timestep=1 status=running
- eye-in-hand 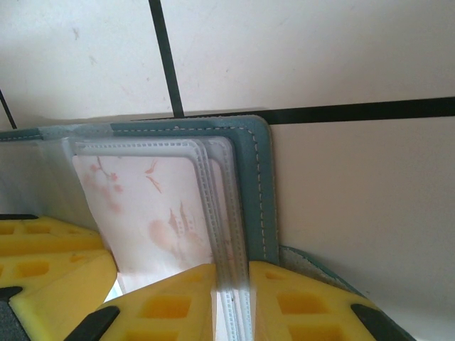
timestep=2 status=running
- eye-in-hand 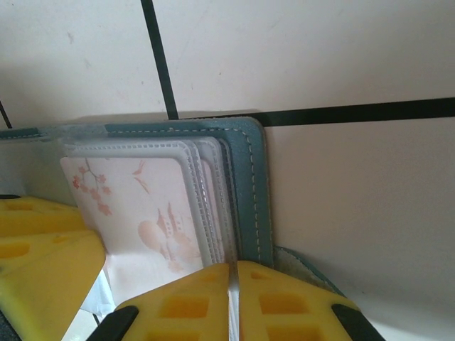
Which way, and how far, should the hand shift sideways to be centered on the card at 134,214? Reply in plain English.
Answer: About 35mm left.
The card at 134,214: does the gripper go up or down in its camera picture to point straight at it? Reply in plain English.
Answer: Shift up.
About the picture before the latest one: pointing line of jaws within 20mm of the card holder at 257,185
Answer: no
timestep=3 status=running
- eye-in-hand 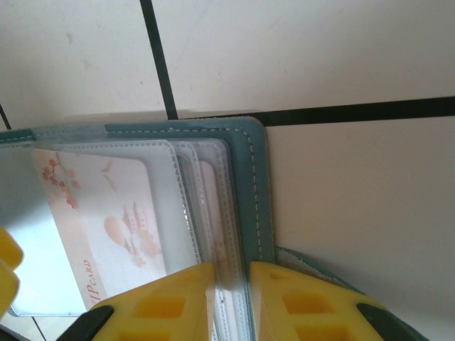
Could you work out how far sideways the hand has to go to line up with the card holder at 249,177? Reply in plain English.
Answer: 4mm right, more or less.
